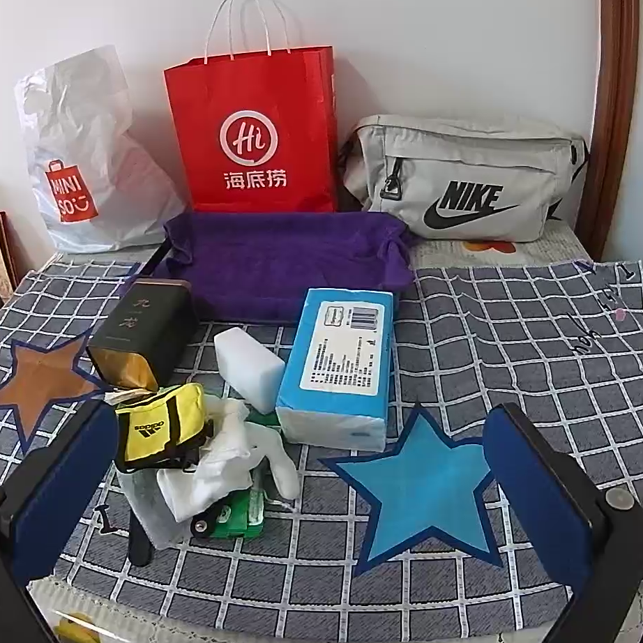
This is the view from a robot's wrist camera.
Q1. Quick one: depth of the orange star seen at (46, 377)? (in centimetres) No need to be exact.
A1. Approx. 44 centimetres

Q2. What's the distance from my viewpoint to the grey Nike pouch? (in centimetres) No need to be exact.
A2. Approx. 56 centimetres

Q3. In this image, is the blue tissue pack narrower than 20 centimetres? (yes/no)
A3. Yes

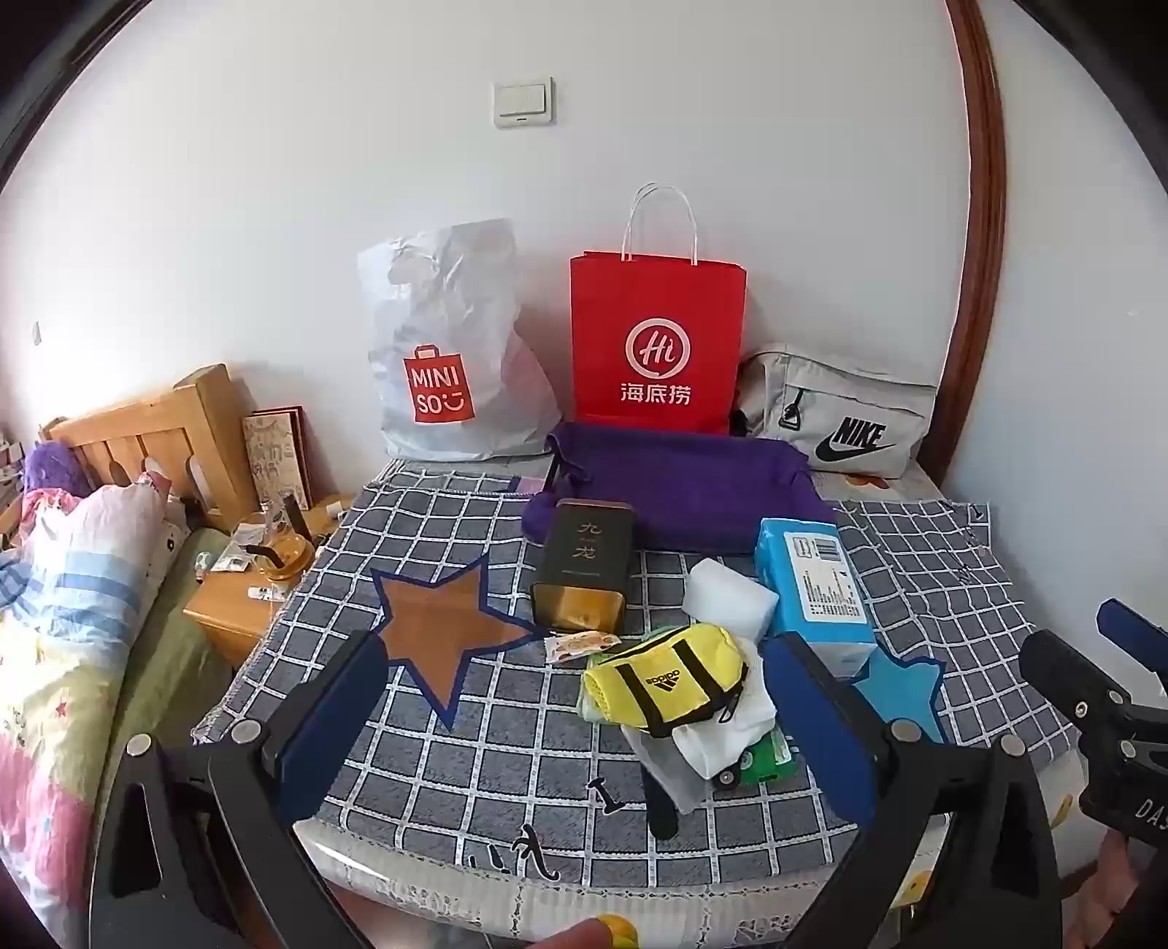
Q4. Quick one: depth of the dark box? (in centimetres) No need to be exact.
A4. Approx. 37 centimetres

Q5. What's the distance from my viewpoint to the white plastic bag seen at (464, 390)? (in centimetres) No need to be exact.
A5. Approx. 53 centimetres

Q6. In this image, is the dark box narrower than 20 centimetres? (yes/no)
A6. Yes

